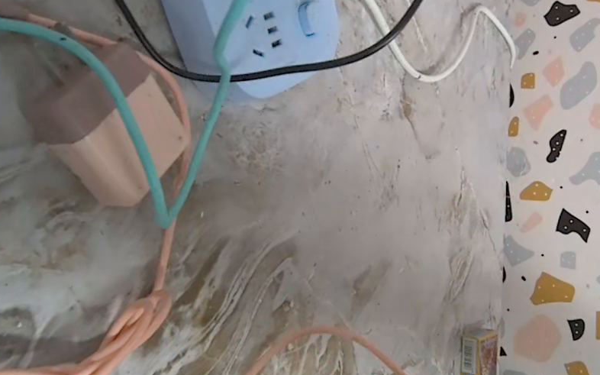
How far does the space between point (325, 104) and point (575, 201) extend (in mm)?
468

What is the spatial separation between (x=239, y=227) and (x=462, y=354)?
33.9 centimetres

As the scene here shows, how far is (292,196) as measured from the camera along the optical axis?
12.11 inches

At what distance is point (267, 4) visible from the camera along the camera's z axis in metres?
0.247

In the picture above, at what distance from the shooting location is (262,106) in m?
0.287

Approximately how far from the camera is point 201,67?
0.238 metres

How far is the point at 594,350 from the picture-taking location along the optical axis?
24.39 inches

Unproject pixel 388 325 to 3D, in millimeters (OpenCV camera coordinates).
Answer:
(70, 101, 397)

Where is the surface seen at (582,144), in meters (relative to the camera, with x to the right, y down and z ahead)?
(0.369, -0.052, 0.643)

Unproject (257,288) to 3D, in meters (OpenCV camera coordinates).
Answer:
(-0.022, 0.052, 0.285)

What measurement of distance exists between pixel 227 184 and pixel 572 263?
54.9cm

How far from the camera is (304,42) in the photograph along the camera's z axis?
0.885 ft

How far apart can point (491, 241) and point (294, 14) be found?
41.5cm

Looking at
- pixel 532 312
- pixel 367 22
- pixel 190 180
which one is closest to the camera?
pixel 190 180

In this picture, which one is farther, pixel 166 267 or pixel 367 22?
pixel 367 22

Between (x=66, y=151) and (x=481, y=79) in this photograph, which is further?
(x=481, y=79)

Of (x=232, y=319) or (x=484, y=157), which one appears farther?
(x=484, y=157)

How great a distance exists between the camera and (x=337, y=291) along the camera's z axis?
34.4cm

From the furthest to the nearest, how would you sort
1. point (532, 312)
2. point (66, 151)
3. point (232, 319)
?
point (532, 312)
point (232, 319)
point (66, 151)

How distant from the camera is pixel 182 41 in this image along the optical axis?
236mm

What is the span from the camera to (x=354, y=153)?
14.08 inches

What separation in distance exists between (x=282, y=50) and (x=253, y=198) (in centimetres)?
7.6

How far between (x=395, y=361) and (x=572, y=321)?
360 mm
